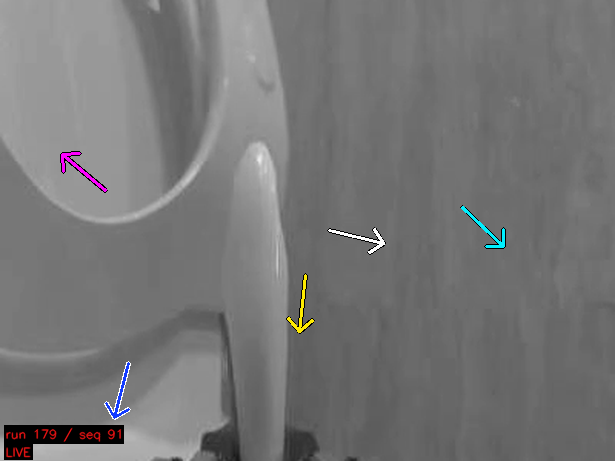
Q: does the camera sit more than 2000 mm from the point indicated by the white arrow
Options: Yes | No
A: No
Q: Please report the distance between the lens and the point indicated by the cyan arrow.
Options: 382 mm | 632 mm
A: 632 mm
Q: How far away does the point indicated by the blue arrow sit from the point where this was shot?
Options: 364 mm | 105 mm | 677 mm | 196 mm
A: 364 mm
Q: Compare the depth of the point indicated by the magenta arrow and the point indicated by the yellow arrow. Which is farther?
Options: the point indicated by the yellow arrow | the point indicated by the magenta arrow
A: the point indicated by the yellow arrow
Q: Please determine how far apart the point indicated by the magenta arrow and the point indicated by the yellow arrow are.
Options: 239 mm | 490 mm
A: 490 mm
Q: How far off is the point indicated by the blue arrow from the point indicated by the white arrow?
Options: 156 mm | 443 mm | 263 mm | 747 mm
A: 443 mm
